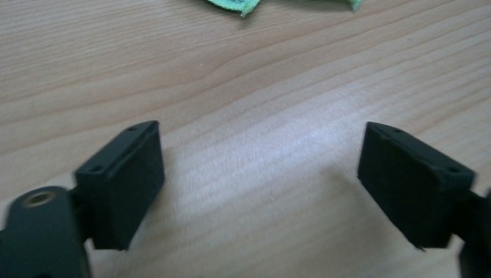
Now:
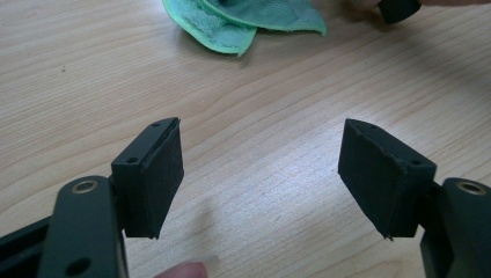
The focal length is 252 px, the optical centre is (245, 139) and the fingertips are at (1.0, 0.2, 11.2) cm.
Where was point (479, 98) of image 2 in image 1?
out of view
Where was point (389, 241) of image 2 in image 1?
[420, 251]
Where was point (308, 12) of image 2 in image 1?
out of view
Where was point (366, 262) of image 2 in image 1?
out of view
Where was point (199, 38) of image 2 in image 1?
out of view
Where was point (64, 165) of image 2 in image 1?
[2, 132]
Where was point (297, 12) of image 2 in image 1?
out of view
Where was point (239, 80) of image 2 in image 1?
[250, 42]
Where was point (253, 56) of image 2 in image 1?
[269, 13]
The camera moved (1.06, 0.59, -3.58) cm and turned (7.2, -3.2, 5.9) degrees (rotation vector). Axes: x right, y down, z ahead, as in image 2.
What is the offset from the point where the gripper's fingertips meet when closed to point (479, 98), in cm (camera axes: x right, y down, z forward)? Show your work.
In image 1: out of view, so can't triangulate
Depth ≈ 16.2 cm
Right of the camera ≈ 15.2 cm
Down from the camera ≈ -2.6 cm
From the fingertips = (right, down, depth) - fingertips = (15.2, -2.6, 16.2) - (1.0, 0.2, 11.2) = (14.2, -2.8, 5.0) cm
Would closing now pinch that exact spot? no
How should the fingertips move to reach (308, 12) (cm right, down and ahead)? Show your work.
In image 1: out of view, so can't triangulate
Depth ≈ 20.4 cm
Right of the camera = (x - centre x) * depth / focal length = (308 - 245) * 20.4 / 252 = 5.1 cm
Down from the camera = (y - centre y) * depth / focal length = (12 - 139) * 20.4 / 252 = -10.3 cm
From the fingertips = (right, down, depth) - fingertips = (5.1, -10.3, 20.4) - (1.0, 0.2, 11.2) = (4.1, -10.5, 9.2) cm
Would closing now pinch that exact spot? no
